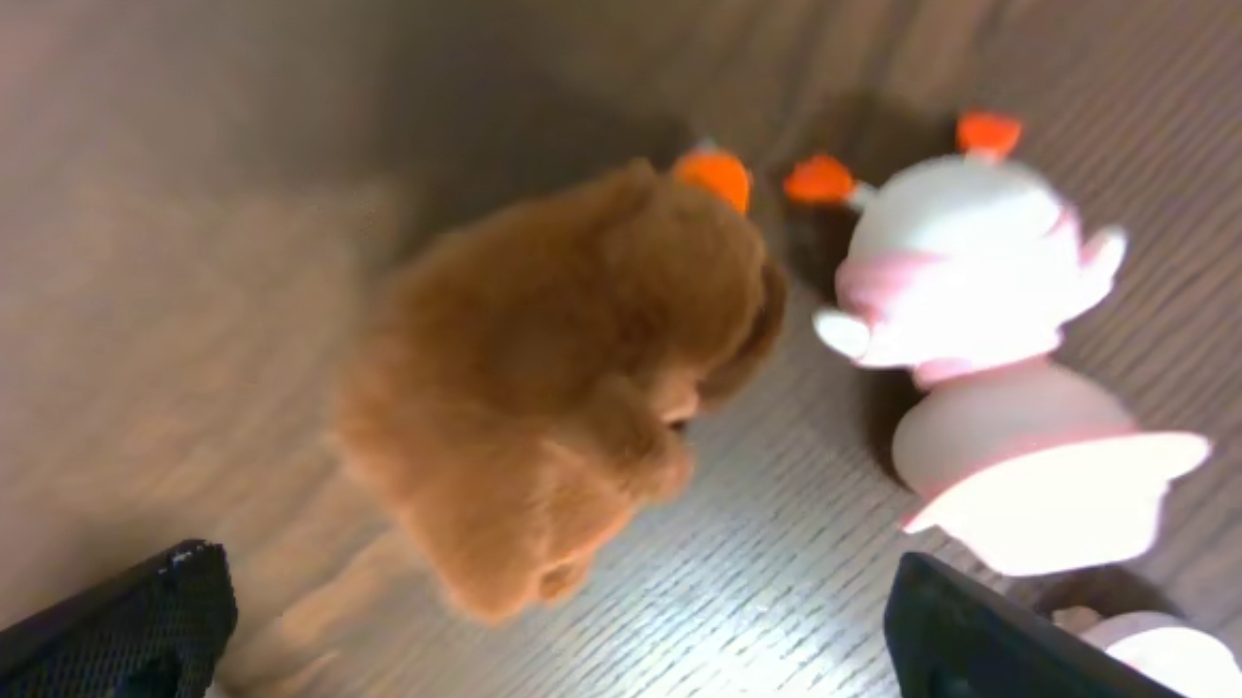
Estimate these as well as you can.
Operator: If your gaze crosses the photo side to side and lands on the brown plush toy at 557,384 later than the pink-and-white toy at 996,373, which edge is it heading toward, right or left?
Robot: left
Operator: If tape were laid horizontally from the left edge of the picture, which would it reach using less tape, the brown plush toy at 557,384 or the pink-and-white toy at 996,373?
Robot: the brown plush toy
